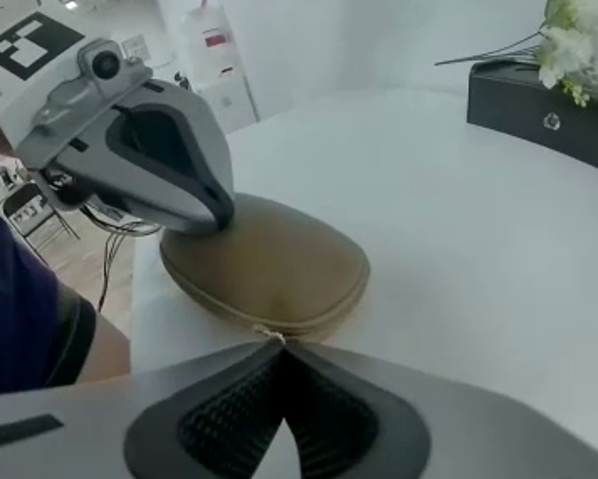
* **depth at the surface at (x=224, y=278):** 0.115 meters
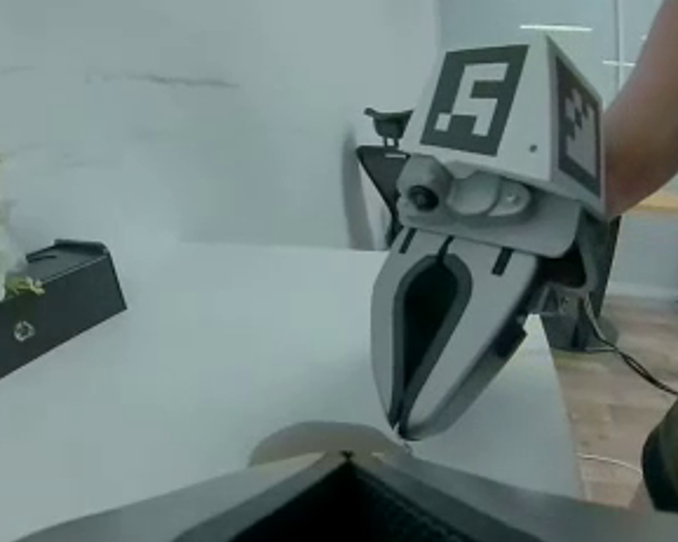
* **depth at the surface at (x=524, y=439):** 0.183 meters
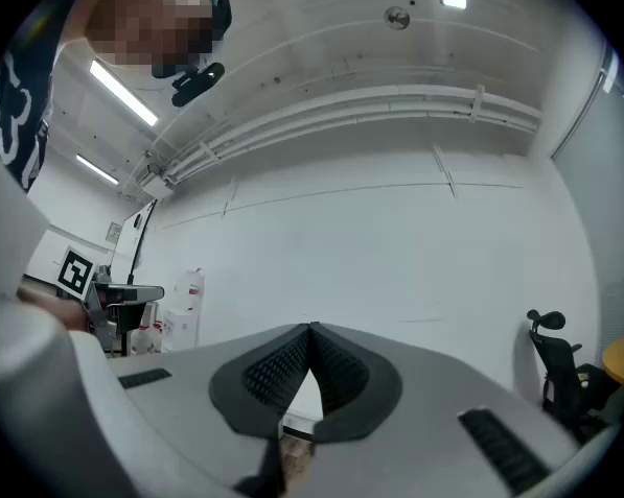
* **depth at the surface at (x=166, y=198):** 3.125 meters
